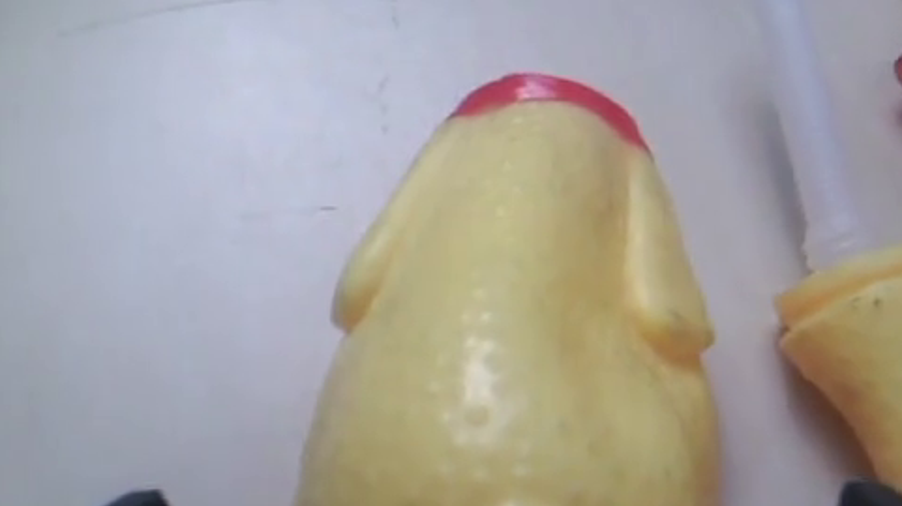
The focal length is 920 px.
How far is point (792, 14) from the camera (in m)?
0.261
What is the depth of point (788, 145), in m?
0.241
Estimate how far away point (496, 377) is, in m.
0.136
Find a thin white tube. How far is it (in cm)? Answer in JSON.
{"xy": [835, 237], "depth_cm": 21.6}
